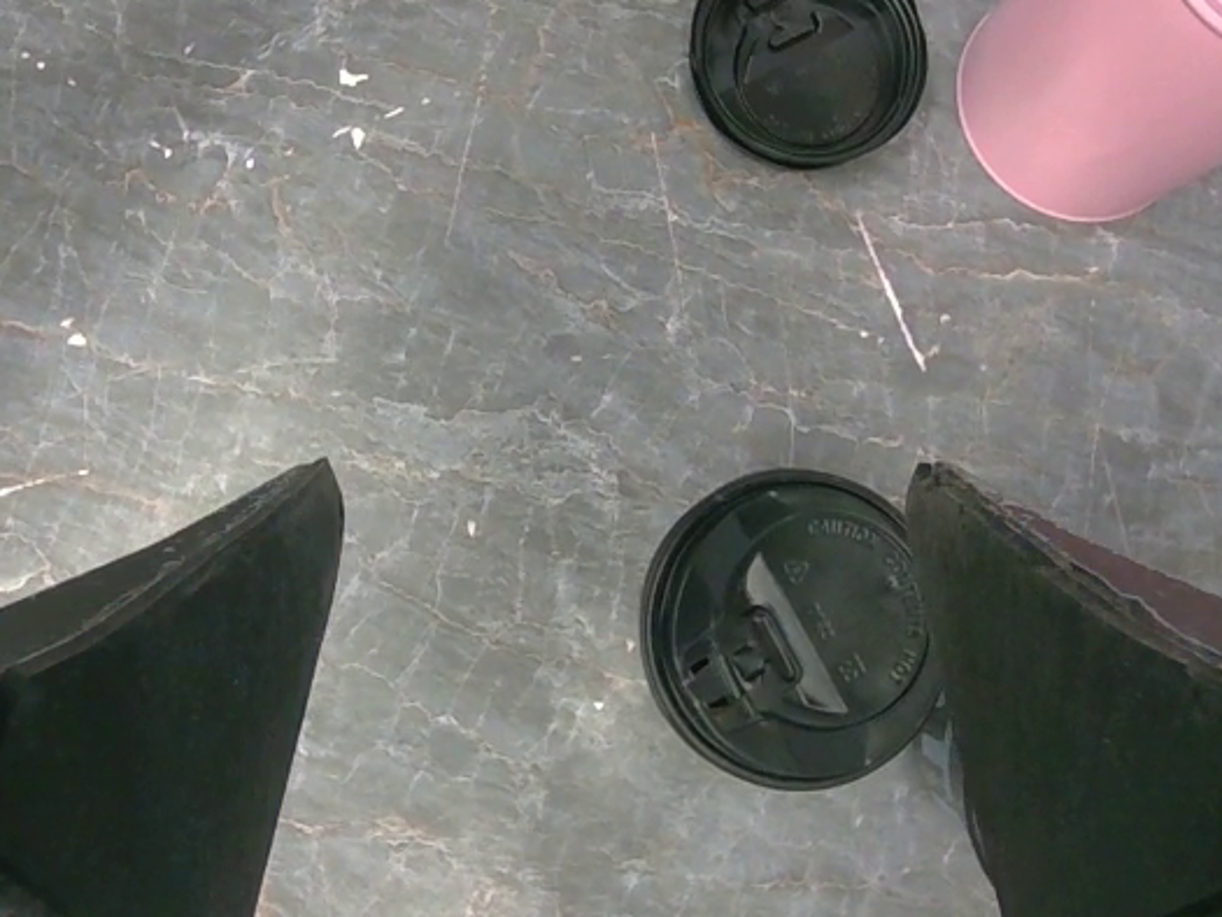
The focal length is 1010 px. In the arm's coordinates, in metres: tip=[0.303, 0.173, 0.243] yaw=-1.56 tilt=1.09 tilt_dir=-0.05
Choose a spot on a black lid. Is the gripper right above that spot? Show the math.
Black lid: pixel (792, 680)
Where the gripper would land: (565, 539)
Offset right in the picture ≈ 0.060 m
Offset up in the picture ≈ -0.042 m
Picture right, in the arm's axes = (cos(yaw), sin(yaw)) = (cos(-1.56), sin(-1.56)) = (0.011, -1.000)
Picture up, in the arm's axes = (-sin(yaw), cos(yaw)) = (1.000, 0.011)
Move = offset right × picture right + offset up × picture up = 0.060 × (0.011, -1.000) + (-0.042) × (1.000, 0.011) = (-0.041, -0.060) m
Goal = tip + move = (0.303, 0.173) + (-0.041, -0.060) = (0.262, 0.113) m
Distance to move = √((-0.041)² + (-0.060)²) = 0.073 m
Lined up (within 0.02 m)? 0.073 ≥ 0.02, so no
